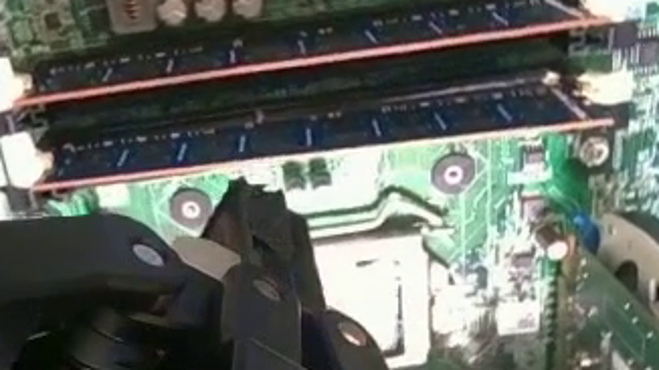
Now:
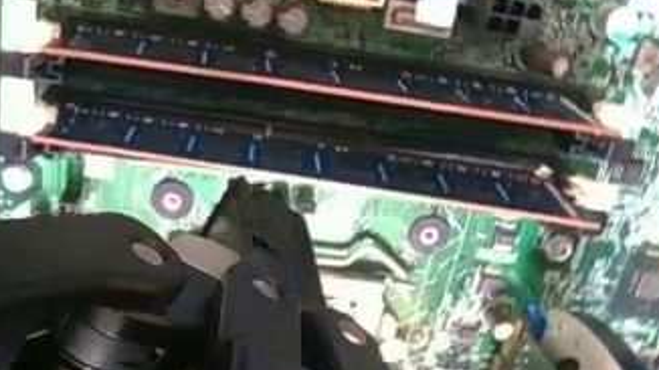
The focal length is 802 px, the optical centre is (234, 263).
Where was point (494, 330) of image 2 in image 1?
[548, 252]
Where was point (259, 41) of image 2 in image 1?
[225, 33]
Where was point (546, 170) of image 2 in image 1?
[553, 76]
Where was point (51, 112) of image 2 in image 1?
[47, 158]
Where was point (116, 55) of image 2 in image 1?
[85, 89]
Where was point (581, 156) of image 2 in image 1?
[587, 52]
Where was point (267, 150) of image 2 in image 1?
[258, 137]
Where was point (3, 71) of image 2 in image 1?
out of view
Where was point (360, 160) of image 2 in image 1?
[354, 121]
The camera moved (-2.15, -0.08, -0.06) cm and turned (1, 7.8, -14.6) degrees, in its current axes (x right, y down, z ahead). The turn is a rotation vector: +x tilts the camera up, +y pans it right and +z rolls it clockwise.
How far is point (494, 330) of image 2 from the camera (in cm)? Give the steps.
In image 1: (548, 252)
Lens distortion: small
Corrected for the turn = (548, 252) rotated by (-1, -7.8, 14.6) degrees = (420, 329)
Parallax in x = 420 - 494 = -74 px
Pixels from centre = 420 - 234 = 186 px
Depth = (focal length × move right - pixels from centre × move ahead) / parallax = (802 × (-2.15) - 186 × (-0.06)) / (-74) = (-1724.3 - (-11.16)) / (-74) = -1713.14 / (-74) = 23.2 cm
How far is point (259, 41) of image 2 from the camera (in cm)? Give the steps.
In image 1: (225, 33)
Lens distortion: small
Corrected for the turn = (225, 33) rotated by (-1, -7.8, 14.6) degrees = (173, 38)
Parallax in x = 173 - 259 = -86 px
Pixels from centre = 173 - 234 = -61 px
Depth = (focal length × move right - pixels from centre × move ahead) / parallax = (802 × (-2.15) - (-61) × (-0.06)) / (-86) = (-1724.3 - 3.66) / (-86) = -1727.96 / (-86) = 20.1 cm
